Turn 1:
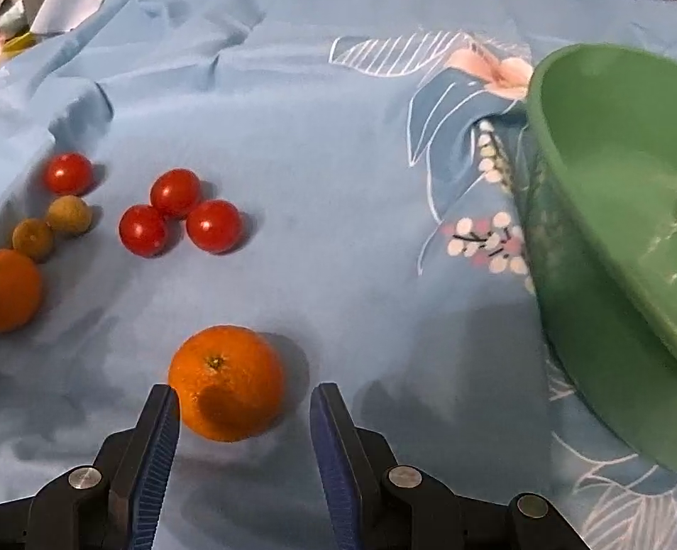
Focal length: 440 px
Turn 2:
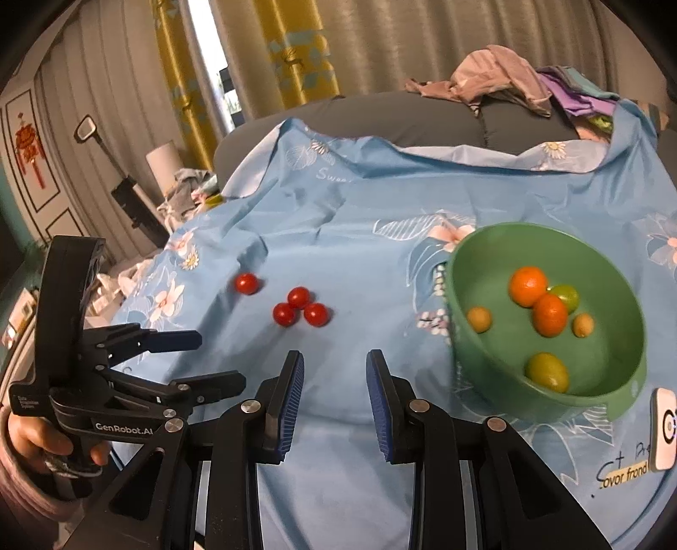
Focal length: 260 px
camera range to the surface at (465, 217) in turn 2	356 millimeters.
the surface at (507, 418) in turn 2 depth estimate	159 millimeters.
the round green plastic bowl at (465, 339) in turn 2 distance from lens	155 millimeters.
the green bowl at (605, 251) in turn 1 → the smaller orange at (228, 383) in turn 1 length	118 millimeters.
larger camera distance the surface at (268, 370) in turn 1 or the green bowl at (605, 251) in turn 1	The surface at (268, 370) in turn 1.
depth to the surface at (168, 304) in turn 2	379 millimeters.
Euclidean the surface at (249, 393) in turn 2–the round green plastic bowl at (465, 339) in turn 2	202 millimeters.
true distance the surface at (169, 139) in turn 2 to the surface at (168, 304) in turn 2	1181 millimeters.
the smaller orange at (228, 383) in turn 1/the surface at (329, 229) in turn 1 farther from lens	The surface at (329, 229) in turn 1.
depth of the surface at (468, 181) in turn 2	461 millimeters.
